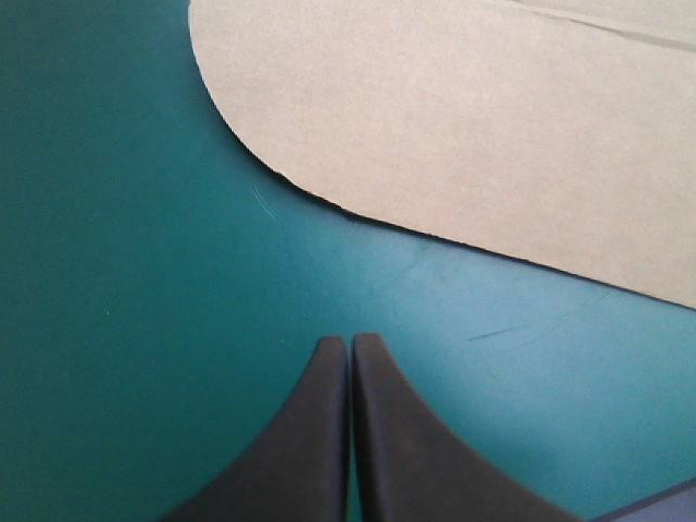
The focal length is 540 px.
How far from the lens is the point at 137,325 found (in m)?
0.21

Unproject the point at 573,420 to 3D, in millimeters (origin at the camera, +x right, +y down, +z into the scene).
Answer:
(78, 55, 193)

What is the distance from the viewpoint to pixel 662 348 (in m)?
0.19

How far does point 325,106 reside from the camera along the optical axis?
0.724 ft

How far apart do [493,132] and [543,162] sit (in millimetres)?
22

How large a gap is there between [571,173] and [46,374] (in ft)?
0.71

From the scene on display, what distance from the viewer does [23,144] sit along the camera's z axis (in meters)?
0.23

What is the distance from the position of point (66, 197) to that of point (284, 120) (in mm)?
98

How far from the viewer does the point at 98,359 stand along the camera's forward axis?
0.705 feet

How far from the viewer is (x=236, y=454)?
0.20 m

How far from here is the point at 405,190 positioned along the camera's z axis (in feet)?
0.69

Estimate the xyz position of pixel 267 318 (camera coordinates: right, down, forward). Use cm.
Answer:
(-3.1, 2.2, 21.0)

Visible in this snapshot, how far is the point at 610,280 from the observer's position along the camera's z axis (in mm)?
198

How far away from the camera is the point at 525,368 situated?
0.647 ft

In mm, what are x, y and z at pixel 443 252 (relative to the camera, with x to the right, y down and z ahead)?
(36, -3, 207)

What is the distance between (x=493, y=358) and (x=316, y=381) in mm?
119

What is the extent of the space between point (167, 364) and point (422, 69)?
15.5cm

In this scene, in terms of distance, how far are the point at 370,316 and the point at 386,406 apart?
0.12 metres
